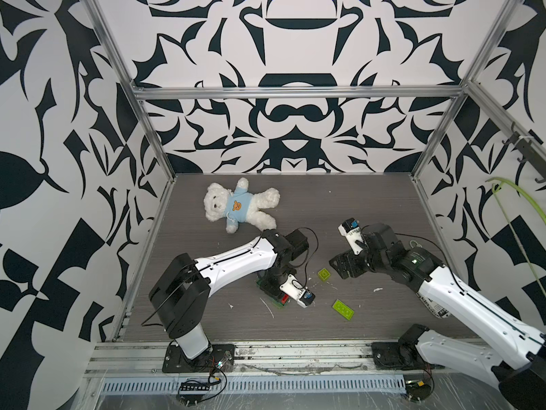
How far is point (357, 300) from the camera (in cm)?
86.4
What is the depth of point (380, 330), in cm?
81.2
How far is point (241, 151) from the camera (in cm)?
116.7
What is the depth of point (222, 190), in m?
1.04
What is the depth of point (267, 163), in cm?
122.3
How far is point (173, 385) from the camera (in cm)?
71.4
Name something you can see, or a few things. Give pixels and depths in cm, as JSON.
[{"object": "lime square lego brick", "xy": [324, 274], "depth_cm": 90.2}, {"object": "lime long lego brick", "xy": [341, 308], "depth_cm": 84.2}]
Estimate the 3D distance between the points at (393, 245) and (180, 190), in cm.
96.9
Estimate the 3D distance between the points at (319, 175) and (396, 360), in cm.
79.4
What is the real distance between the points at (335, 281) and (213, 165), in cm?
76.0
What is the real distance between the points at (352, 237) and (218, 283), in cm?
38.6
